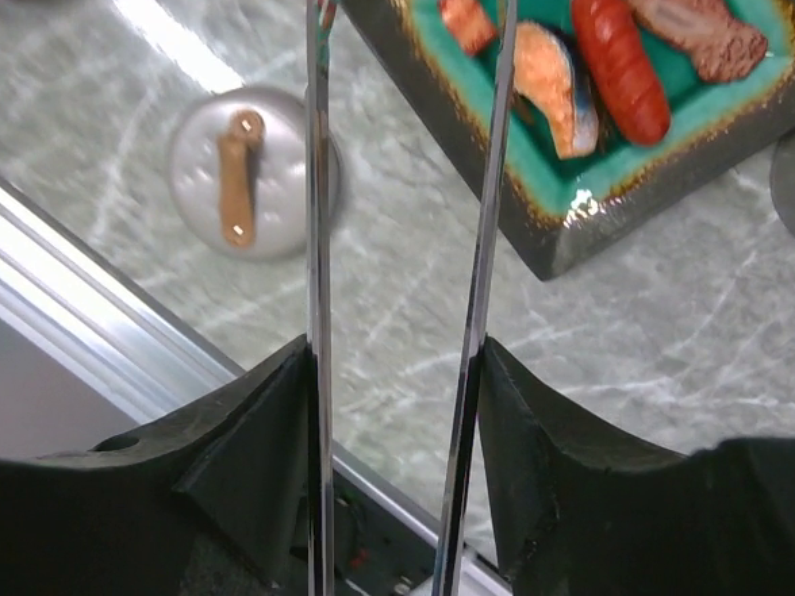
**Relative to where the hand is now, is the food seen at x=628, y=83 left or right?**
Right.

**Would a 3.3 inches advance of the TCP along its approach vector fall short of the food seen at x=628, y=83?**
Yes.

